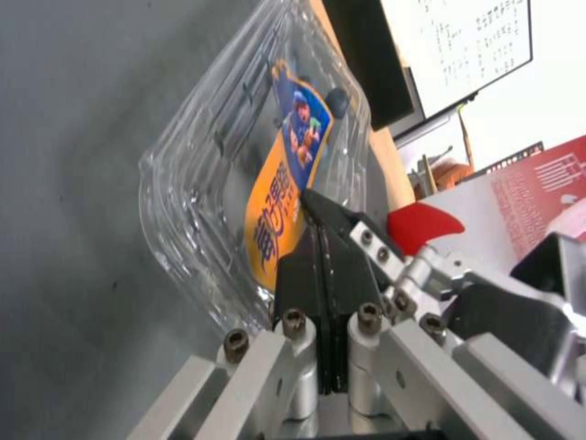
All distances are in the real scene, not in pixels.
est. distance point x=358, y=71 to point x=564, y=44: 290.5 cm
which nearer point x=369, y=87 or point x=417, y=379: point x=417, y=379
depth order point x=564, y=44 vs point x=333, y=294 - farther: point x=564, y=44
depth of point x=495, y=51: 238.8 cm
larger camera distance point x=483, y=134 or point x=358, y=71: point x=483, y=134
